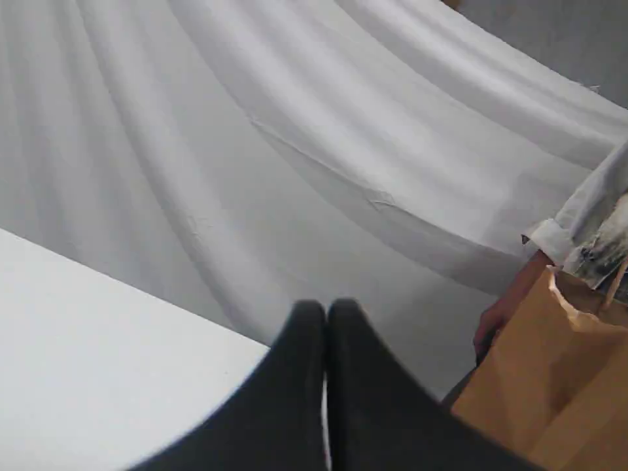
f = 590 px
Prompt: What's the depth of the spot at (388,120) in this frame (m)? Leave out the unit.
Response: 1.058

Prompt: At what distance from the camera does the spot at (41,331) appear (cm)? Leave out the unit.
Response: 50.1

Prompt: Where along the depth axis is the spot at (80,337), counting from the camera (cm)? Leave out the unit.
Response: 51.9

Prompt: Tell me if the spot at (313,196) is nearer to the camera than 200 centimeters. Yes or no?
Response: yes

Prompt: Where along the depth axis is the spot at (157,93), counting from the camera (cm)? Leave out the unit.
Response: 96.0

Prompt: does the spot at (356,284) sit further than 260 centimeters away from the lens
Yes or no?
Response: no

